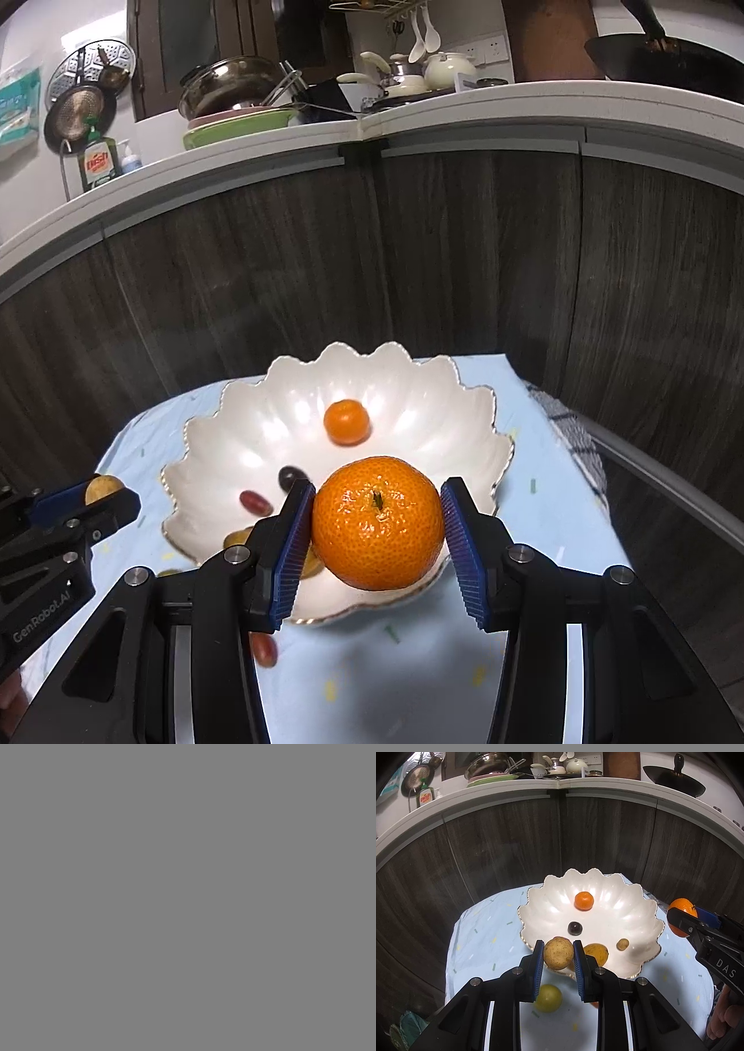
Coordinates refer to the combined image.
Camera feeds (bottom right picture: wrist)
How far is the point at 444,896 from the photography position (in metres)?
0.321

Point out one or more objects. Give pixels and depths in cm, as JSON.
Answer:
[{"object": "scalloped bowl", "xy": [647, 917], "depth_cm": 25.7}]

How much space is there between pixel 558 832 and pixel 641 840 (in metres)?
0.350

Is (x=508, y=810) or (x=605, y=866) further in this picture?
(x=605, y=866)

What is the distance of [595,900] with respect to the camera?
0.348 metres

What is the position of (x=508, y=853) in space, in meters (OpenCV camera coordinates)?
(-0.170, -0.186, 0.436)

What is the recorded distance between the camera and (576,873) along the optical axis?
1.152 ft

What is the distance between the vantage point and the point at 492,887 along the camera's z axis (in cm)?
45.0

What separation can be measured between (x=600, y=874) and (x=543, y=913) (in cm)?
17.8

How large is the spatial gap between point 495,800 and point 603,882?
1.298ft

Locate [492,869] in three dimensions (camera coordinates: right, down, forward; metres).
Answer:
(-0.216, -0.128, 0.417)

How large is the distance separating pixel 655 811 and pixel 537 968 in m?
0.472

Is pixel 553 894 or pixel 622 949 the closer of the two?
pixel 622 949

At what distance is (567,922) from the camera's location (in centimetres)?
31.1

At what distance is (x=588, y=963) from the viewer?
83 millimetres

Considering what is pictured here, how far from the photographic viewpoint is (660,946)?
7.01 inches

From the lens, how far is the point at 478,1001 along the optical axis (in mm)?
48

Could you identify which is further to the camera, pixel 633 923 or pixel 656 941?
pixel 633 923
